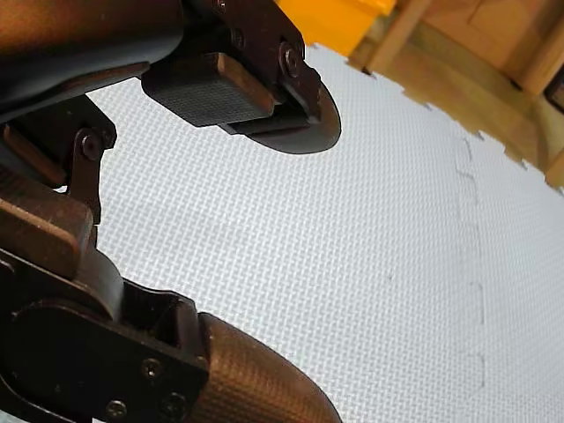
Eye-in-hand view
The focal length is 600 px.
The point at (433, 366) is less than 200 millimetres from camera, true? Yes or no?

no

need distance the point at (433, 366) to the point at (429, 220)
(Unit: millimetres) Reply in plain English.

About 121 millimetres, straight-line.

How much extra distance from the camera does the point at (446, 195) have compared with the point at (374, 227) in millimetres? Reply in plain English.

Looks like 59 millimetres.

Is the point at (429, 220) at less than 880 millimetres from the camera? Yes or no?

yes

